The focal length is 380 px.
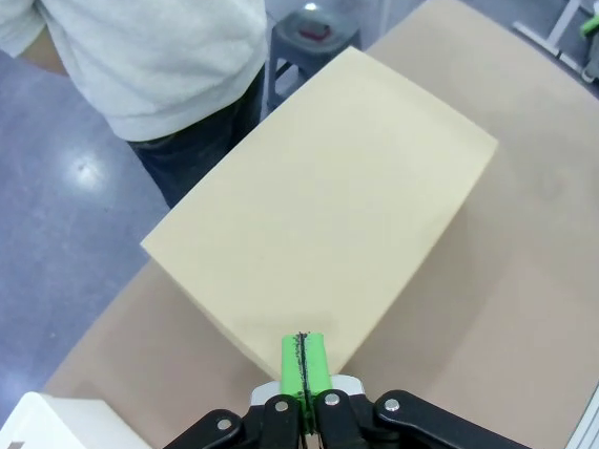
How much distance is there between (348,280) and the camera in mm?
334

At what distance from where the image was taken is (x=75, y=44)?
1.481 ft

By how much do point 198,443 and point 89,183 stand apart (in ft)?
5.98

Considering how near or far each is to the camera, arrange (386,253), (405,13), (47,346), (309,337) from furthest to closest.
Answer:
(405,13) > (47,346) > (386,253) > (309,337)

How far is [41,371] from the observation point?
1.29m

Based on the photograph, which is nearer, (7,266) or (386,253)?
(386,253)

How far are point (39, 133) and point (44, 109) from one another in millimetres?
174

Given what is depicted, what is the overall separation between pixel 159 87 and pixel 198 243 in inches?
12.30

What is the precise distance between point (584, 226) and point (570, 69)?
1987 mm

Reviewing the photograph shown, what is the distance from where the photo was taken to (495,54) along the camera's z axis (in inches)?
23.59

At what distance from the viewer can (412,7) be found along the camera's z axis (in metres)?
1.87

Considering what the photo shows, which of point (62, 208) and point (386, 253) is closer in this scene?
point (386, 253)

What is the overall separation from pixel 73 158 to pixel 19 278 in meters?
0.65

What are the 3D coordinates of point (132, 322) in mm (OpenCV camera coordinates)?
(-209, 122, 437)

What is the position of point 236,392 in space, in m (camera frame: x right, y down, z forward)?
(-0.073, 0.196, 0.410)

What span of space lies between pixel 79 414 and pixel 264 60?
2.123ft

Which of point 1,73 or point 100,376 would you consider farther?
point 1,73

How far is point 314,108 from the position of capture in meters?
0.40

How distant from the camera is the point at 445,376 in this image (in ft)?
1.36

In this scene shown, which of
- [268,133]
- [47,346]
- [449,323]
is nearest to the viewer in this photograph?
[268,133]

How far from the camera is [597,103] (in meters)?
0.57

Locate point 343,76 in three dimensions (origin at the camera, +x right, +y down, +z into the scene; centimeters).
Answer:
(5.0, -17.2, 41.6)

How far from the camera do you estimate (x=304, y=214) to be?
1.169 feet
